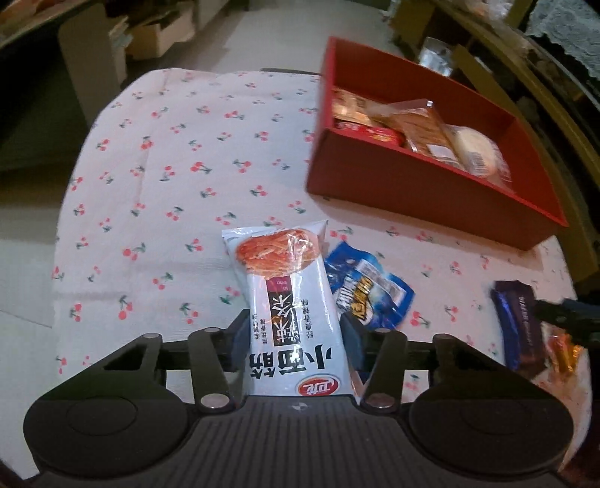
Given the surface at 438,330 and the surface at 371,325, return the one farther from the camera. the surface at 438,330
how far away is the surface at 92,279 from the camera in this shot 16.1 centimeters
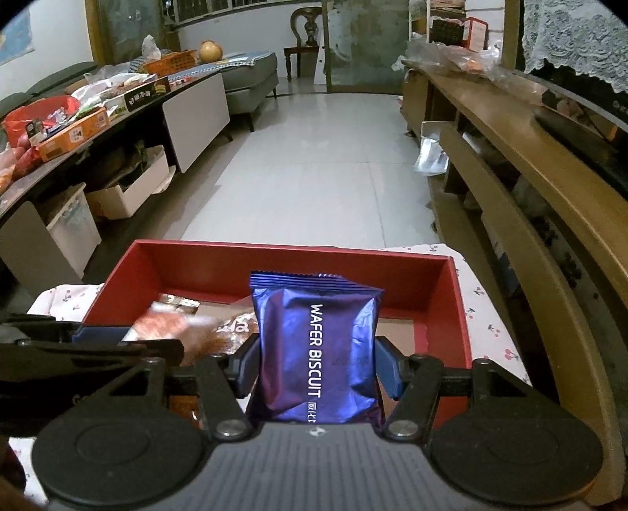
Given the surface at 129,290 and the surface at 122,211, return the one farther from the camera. the surface at 122,211
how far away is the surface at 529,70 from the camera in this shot 40.6 centimeters
